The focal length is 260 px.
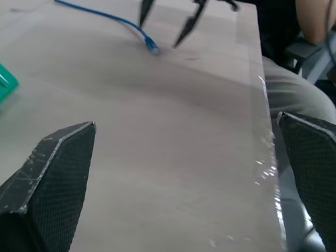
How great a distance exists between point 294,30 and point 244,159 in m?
0.735

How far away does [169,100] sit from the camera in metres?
0.303

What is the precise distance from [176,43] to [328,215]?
0.359m

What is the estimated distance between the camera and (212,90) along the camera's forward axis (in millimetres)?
332

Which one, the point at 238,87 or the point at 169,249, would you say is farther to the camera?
the point at 238,87

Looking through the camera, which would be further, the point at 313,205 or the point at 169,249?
the point at 169,249

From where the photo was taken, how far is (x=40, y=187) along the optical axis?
61mm

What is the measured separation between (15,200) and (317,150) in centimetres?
8.0

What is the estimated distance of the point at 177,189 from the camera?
0.727 feet

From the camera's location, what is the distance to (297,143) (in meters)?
0.089

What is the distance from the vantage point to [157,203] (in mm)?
210

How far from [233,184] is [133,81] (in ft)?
0.555

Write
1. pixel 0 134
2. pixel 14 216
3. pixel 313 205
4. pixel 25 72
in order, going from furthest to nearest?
pixel 25 72
pixel 0 134
pixel 313 205
pixel 14 216

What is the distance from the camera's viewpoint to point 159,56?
1.226ft

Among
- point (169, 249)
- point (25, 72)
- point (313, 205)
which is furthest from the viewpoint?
point (25, 72)

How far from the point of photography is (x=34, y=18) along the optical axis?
16.20 inches

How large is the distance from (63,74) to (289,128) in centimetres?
28.2

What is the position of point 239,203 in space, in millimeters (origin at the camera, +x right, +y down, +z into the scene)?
(58, 64, 220)

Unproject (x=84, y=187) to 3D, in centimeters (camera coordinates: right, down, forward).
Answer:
(-2.8, 2.0, 8.8)

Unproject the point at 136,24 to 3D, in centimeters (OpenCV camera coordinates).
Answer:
(-5.3, -16.9, 43.0)

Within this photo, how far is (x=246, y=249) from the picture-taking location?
0.194 m

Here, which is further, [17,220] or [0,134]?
[0,134]

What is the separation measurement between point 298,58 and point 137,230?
76.8cm
